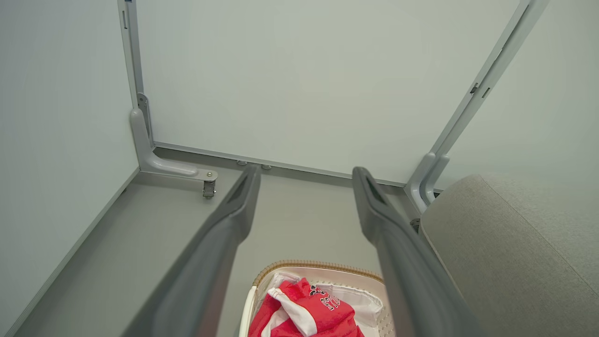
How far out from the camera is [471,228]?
512mm

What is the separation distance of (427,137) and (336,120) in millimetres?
332

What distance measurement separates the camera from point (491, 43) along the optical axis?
0.624 meters

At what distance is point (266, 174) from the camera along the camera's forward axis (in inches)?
33.61

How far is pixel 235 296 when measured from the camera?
0.499m

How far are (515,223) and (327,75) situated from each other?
557 millimetres

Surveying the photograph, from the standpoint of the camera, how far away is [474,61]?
649 mm

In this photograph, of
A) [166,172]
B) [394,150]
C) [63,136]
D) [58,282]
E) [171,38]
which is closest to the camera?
[63,136]

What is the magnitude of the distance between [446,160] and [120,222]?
1056 mm

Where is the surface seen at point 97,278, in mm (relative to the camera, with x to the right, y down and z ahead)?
(-428, 251, 456)

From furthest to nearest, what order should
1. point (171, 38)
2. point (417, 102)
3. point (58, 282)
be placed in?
point (417, 102)
point (171, 38)
point (58, 282)

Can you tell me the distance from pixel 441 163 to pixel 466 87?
285 mm

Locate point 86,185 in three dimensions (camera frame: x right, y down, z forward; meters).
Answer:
(-0.417, 0.050, 0.428)

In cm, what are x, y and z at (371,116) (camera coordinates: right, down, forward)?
(23.1, -14.0, 72.8)

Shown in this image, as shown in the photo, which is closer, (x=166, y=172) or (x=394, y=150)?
(x=166, y=172)

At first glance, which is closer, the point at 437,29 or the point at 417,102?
the point at 437,29

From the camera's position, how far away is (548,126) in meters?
0.788

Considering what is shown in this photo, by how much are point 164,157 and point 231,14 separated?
0.525m

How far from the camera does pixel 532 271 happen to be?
1.263 feet

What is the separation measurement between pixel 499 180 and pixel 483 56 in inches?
14.70

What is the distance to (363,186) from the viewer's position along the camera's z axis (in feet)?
0.299

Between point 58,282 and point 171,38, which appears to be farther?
point 171,38

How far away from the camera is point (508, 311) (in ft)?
1.318
